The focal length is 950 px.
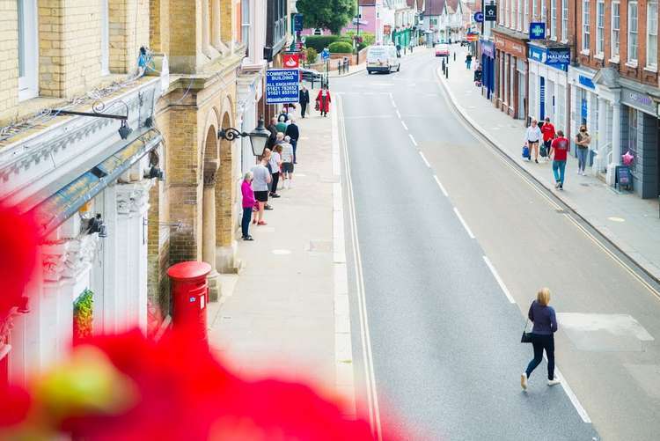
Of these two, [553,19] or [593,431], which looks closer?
[593,431]

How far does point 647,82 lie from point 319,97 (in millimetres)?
24327

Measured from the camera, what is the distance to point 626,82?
2969 cm

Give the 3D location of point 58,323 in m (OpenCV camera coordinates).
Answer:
(-2.50, 0.95, 8.73)

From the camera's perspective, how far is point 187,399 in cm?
93

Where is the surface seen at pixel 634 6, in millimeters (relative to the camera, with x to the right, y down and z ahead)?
(9629, -6753, 29953)

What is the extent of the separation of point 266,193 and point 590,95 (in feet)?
50.2

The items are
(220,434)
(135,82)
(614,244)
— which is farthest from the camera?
(614,244)

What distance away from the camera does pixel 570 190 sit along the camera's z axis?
30.3 m

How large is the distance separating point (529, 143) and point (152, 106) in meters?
25.4

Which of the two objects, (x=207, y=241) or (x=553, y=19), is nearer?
(x=207, y=241)

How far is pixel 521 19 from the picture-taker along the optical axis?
4875cm

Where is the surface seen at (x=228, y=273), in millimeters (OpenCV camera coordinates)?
(-2150, 1117, 20062)

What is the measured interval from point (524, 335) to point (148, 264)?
577cm

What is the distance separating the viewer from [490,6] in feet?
183

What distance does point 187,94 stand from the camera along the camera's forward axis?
15305mm

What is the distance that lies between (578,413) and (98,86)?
7543 millimetres

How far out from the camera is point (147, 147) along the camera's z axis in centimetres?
1180

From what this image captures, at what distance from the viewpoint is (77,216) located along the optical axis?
9.34 m

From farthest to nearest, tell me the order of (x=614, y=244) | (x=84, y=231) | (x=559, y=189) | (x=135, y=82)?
1. (x=559, y=189)
2. (x=614, y=244)
3. (x=135, y=82)
4. (x=84, y=231)

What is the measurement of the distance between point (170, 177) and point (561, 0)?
2827 centimetres

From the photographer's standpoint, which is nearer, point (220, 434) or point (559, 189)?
point (220, 434)

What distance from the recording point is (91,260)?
9789 millimetres
